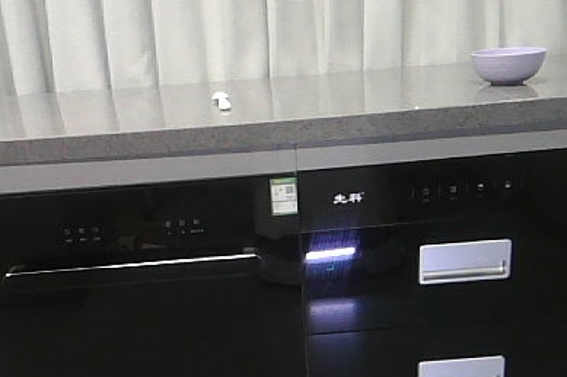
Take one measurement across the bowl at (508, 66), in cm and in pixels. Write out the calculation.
True size ≈ 11.5 cm
Edge pixels: (474, 66), (541, 66)
Size in the image = 541 - 474 = 67 px
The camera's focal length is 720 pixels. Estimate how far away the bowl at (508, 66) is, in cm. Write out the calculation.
Distance = focal length × true size / size in the image = 720 × 11.5 / 67 = 123.6 cm
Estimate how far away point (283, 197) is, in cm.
123.7
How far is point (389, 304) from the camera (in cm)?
132.1
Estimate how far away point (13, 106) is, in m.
1.55
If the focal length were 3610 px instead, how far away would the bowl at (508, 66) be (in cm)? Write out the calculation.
Distance = focal length × true size / size in the image = 3610 × 11.5 / 67 = 619.6 cm
